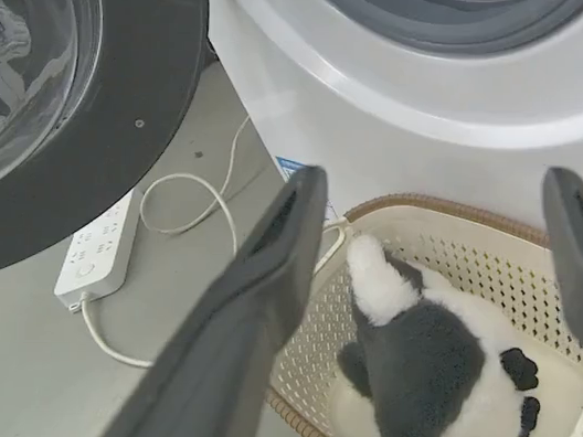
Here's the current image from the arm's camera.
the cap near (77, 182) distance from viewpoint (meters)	not visible
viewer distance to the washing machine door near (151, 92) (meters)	0.53
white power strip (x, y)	(97, 249)
